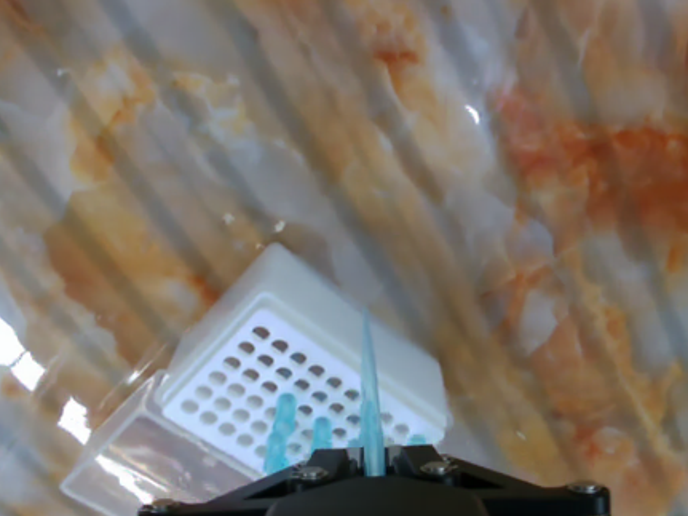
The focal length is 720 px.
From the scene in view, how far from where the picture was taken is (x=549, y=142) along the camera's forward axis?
1.086ft

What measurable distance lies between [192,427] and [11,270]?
4.83 inches

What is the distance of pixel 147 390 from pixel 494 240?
0.200 meters

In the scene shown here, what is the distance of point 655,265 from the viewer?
1.182ft

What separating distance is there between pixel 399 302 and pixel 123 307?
14.3 cm

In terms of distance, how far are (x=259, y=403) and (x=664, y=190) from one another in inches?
8.56

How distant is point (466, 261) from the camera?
1.186 ft

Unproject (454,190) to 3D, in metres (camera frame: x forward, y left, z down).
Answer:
(0.344, -0.053, -0.032)

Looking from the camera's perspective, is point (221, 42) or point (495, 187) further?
point (495, 187)

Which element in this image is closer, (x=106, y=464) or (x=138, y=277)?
(x=138, y=277)

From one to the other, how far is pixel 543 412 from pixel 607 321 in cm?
6.8

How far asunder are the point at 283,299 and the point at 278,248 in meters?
0.043

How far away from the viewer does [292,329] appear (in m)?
0.316

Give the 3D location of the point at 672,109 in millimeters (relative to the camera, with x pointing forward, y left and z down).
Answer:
(322, -149, -67)

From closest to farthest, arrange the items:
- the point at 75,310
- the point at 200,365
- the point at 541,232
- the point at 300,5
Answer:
the point at 300,5 < the point at 200,365 < the point at 541,232 < the point at 75,310

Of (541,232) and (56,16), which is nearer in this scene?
(56,16)

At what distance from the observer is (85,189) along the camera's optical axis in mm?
349

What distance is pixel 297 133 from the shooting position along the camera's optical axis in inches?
13.10

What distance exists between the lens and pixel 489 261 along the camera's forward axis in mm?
361

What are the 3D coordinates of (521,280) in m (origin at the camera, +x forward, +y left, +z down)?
(0.366, -0.091, 0.011)

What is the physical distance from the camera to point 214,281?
1.219ft

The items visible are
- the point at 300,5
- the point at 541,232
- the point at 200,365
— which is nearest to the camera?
the point at 300,5

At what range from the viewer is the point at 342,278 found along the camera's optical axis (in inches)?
14.50
